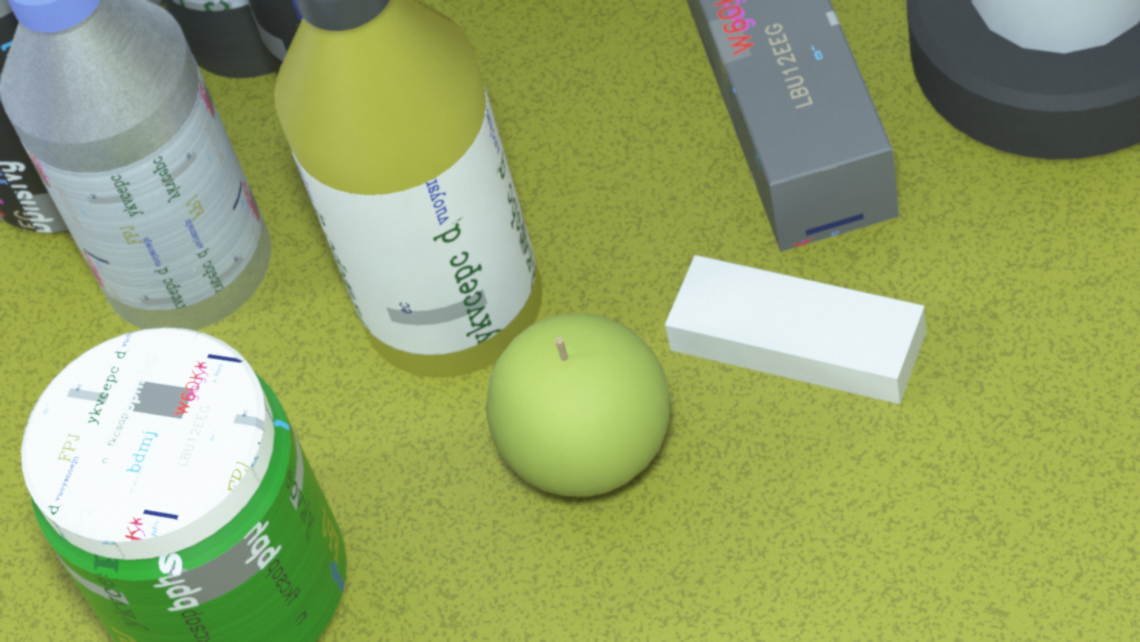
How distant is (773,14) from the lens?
0.913 metres

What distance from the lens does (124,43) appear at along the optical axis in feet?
2.723

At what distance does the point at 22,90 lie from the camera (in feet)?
2.745

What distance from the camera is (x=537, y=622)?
834mm

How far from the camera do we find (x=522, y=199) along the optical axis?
0.935 meters

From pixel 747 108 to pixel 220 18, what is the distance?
211 millimetres

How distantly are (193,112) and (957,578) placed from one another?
297 mm

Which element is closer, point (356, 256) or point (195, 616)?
point (195, 616)

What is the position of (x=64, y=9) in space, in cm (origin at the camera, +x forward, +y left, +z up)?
(80.9, 16.1, 9.9)

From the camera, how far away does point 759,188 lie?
0.909 meters

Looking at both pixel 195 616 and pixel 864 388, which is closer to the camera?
pixel 195 616

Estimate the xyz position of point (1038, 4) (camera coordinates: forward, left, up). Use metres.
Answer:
(0.871, -0.160, 0.108)

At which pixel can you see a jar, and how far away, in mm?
(182, 495), 761 mm

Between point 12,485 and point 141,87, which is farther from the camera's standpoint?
point 12,485

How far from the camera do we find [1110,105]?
877 millimetres

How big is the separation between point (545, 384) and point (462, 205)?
0.211 feet

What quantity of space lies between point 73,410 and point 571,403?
6.16 inches

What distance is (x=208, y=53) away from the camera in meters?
0.983
